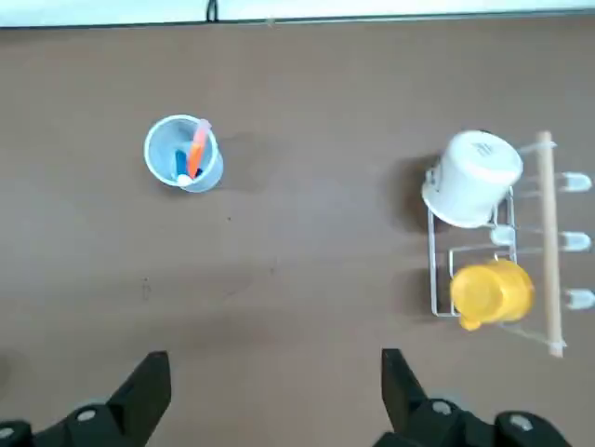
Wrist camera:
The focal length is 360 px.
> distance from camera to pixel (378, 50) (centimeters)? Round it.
56 cm.
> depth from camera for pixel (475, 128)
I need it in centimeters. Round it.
57 cm.
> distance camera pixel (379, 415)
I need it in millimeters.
550 mm.
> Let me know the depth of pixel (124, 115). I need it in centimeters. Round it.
54 cm.
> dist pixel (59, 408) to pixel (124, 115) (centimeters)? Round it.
44 cm.
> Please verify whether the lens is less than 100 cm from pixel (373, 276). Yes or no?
Yes.
